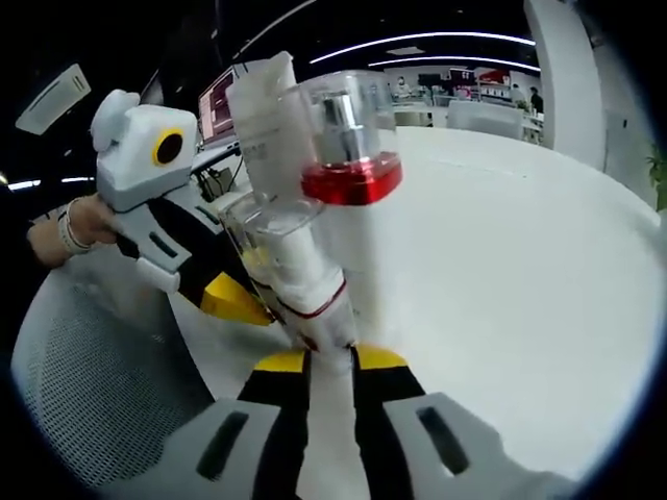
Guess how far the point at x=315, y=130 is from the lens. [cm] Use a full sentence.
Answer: Seen from the camera, the point at x=315, y=130 lies at a depth of 7.6 cm.
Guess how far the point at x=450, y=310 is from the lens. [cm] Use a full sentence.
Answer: Seen from the camera, the point at x=450, y=310 lies at a depth of 15.7 cm.
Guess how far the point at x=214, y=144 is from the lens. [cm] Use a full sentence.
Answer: Seen from the camera, the point at x=214, y=144 lies at a depth of 64.4 cm.
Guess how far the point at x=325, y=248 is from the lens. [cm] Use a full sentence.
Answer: Seen from the camera, the point at x=325, y=248 lies at a depth of 8.4 cm.
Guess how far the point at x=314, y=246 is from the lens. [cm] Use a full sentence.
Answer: Seen from the camera, the point at x=314, y=246 lies at a depth of 7.8 cm.
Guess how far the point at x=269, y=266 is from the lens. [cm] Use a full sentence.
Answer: Seen from the camera, the point at x=269, y=266 lies at a depth of 8.3 cm.
